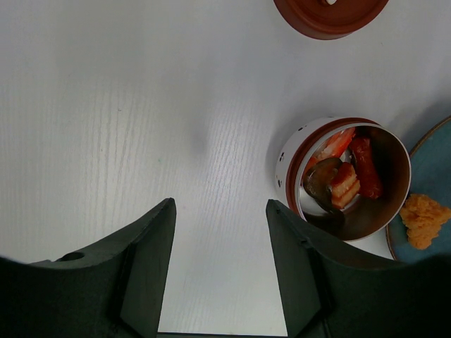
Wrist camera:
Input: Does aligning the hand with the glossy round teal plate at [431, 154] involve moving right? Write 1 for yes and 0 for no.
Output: 1
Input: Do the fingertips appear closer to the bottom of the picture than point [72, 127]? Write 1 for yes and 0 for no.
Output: 1
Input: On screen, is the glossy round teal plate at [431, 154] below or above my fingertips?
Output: above
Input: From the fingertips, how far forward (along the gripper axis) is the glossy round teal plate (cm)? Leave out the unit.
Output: 12.4
